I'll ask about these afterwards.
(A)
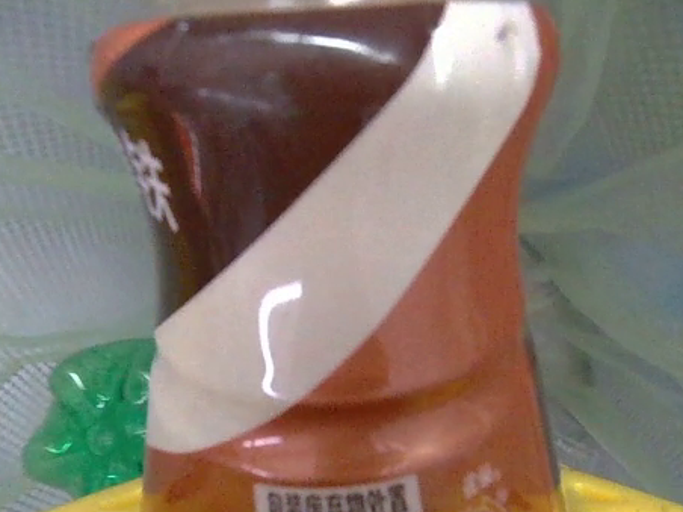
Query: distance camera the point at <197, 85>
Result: 57 mm
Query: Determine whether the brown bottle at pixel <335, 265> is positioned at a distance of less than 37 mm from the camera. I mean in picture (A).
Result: No
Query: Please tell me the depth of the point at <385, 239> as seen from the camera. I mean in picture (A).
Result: 58 mm
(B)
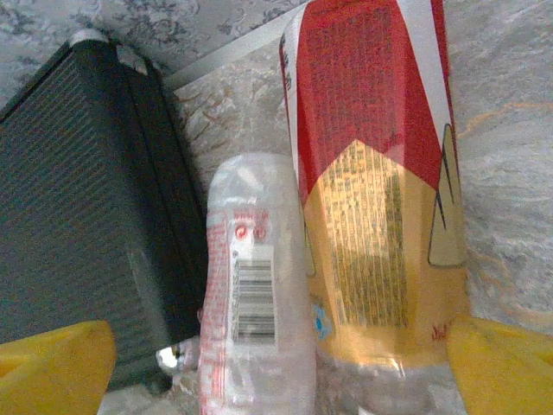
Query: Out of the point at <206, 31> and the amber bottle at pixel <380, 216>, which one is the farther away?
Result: The point at <206, 31>
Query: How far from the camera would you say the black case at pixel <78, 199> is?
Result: 197 mm
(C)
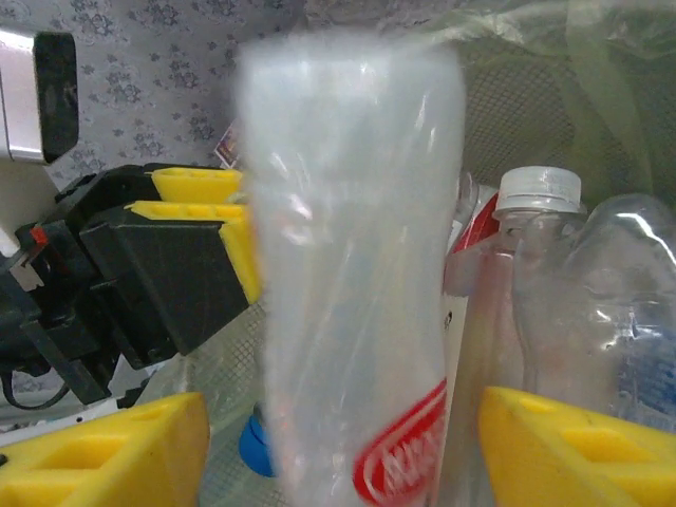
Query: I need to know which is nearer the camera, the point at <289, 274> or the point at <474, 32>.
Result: The point at <289, 274>
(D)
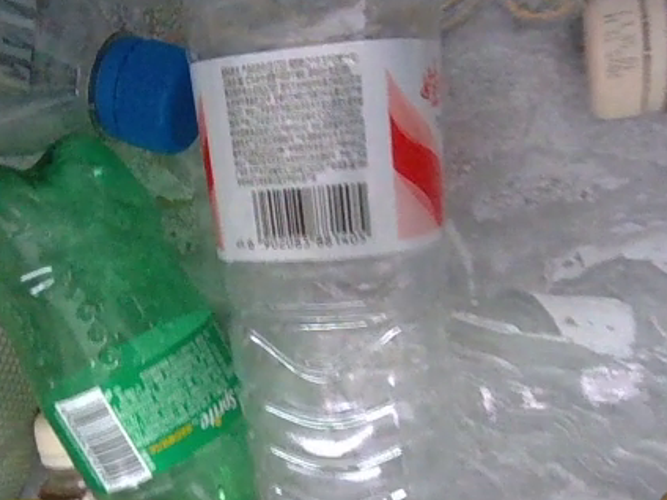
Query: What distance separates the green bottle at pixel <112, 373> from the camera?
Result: 172 mm
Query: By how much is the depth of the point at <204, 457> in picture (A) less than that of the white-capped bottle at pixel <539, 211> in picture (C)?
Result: 93 mm
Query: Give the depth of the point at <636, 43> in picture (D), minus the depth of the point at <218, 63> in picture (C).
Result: -474 mm
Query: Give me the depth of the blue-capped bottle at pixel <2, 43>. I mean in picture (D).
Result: 166 mm
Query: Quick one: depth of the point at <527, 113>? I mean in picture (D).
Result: 190 mm
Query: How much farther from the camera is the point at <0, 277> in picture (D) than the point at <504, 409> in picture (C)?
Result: 92 mm
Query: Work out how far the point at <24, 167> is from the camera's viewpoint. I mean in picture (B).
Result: 222 mm
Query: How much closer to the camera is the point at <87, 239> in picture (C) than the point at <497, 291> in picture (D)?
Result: 65 mm
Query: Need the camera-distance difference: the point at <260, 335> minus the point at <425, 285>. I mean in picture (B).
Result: 27 mm
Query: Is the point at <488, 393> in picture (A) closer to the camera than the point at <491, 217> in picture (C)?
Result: Yes
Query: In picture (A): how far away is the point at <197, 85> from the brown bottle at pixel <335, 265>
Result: 22 mm
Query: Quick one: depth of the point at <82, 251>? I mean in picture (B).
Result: 195 mm
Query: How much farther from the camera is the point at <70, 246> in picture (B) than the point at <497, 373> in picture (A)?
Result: 138 mm
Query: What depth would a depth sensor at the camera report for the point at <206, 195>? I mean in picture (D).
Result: 217 mm
